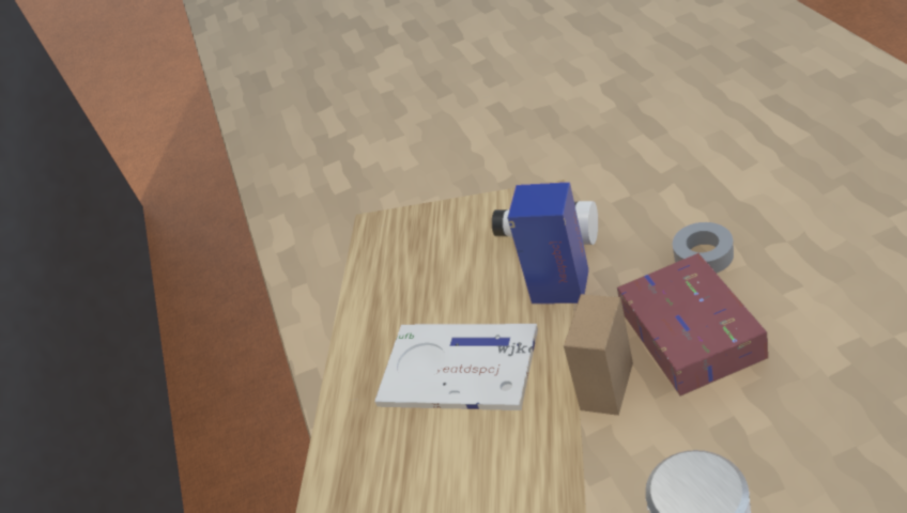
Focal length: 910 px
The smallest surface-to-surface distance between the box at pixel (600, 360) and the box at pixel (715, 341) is 1.9 cm.
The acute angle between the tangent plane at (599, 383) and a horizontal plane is 90 deg.
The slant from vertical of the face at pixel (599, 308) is 90 deg.
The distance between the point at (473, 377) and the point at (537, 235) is 14.8 cm.
